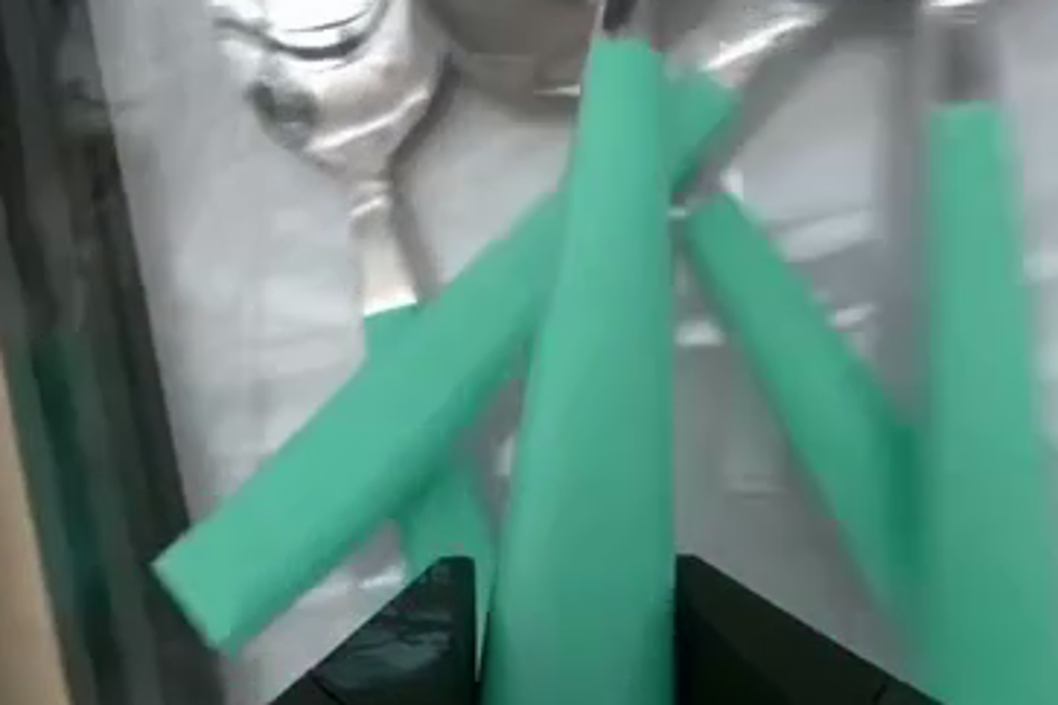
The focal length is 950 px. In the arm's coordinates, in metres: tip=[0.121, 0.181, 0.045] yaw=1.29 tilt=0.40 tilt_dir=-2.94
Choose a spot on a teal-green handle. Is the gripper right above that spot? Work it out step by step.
Teal-green handle: pixel (572, 351)
Going straight down, the gripper lands at: (559, 609)
Offset right in the picture ≈ 0.002 m
Offset up in the picture ≈ 0.029 m
Picture right, in the arm's axes = (cos(yaw), sin(yaw)) = (cos(1.29), sin(1.29)) = (0.277, 0.961)
Picture up, in the arm's axes = (-sin(yaw), cos(yaw)) = (-0.961, 0.277)
Move = offset right × picture right + offset up × picture up = 0.002 × (0.277, 0.961) + 0.029 × (-0.961, 0.277) = (-0.027, 0.010) m
New position = tip + move = (0.121, 0.181) + (-0.027, 0.010) = (0.094, 0.191) m
Distance to move = √((-0.027)² + 0.010²) = 0.029 m
Lined up (within 0.02 m)? 0.029 ≥ 0.02, so no
